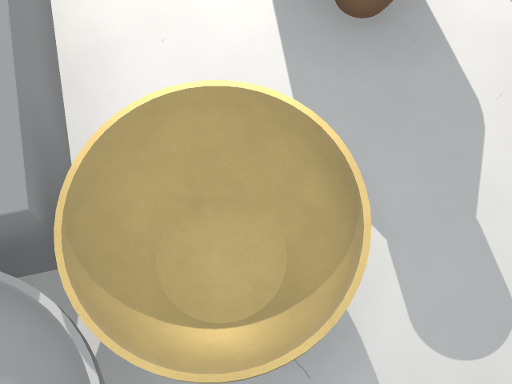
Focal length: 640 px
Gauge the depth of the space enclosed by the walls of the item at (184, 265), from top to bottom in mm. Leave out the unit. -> 57
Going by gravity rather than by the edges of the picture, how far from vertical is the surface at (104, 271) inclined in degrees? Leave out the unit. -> 29
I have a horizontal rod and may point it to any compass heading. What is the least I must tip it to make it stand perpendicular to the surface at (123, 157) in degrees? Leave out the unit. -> 16
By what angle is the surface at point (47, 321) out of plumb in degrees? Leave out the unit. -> 27
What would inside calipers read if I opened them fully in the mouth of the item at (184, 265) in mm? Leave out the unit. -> 112
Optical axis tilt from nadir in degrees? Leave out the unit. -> 21
